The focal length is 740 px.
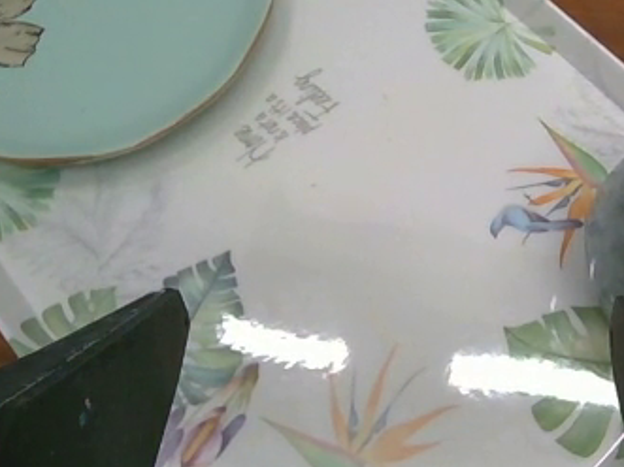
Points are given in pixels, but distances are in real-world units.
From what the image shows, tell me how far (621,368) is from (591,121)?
0.255m

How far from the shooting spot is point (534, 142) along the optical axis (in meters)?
0.359

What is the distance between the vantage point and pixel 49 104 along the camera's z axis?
391mm

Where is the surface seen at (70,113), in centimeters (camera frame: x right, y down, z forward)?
(-11.8, -6.0, 38.7)

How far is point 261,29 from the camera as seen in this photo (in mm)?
376

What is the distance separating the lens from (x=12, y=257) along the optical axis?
37.3cm

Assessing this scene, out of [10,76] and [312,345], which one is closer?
[312,345]

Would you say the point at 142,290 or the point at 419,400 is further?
the point at 142,290

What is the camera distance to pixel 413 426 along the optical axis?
319mm

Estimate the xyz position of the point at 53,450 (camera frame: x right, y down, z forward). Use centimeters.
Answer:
(-3.3, 2.8, 10.5)

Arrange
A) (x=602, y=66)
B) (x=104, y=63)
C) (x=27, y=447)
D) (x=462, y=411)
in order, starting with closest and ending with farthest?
1. (x=27, y=447)
2. (x=462, y=411)
3. (x=602, y=66)
4. (x=104, y=63)

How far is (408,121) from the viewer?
37.1 centimetres

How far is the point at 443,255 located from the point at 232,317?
101 millimetres

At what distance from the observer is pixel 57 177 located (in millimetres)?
384

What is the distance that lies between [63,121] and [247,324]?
141mm

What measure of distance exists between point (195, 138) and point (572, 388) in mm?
219

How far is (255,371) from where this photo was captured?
336 millimetres

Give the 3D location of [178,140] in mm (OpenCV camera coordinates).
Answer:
(-66, -47, 382)

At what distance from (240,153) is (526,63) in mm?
157

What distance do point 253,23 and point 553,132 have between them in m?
0.163

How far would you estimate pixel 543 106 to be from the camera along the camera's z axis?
36.6 centimetres

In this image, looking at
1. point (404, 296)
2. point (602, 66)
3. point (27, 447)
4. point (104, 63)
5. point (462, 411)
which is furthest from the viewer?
point (104, 63)
